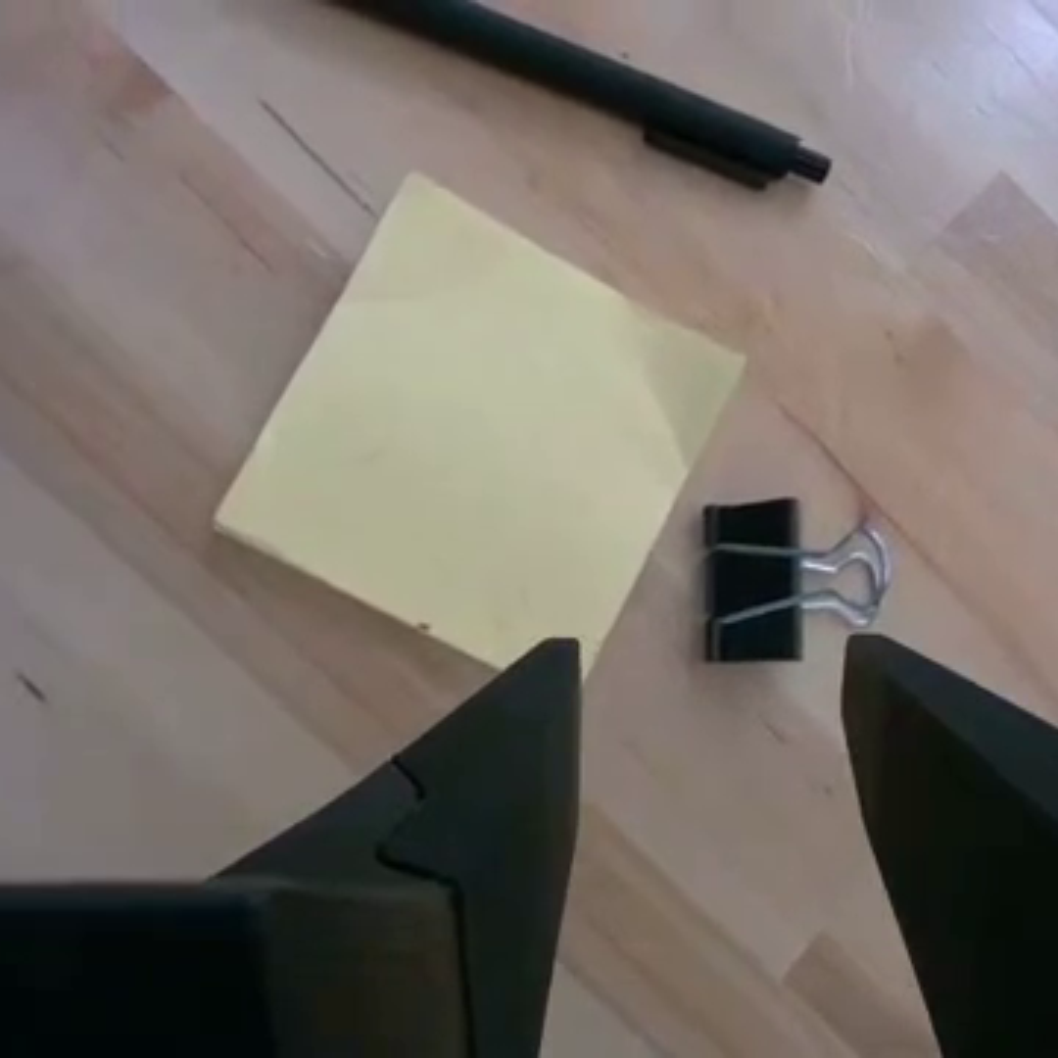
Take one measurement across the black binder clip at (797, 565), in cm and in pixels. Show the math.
True span: about 3.1 cm
Endpoints: (796, 503), (800, 656)
Apparent span = sqrt((800 - 796)^2 + (656 - 503)^2) = 153 px
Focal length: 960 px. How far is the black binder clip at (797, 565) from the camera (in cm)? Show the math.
Distance from the camera = focal length * true span / apparent span = 960 * 3.1 / 153 = 19.5 cm
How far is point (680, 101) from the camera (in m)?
0.211
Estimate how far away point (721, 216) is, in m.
0.216
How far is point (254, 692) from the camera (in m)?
0.179
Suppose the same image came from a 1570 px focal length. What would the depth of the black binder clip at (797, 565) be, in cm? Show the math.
Distance from the camera = focal length * true span / apparent span = 1570 * 3.1 / 153 = 31.8 cm
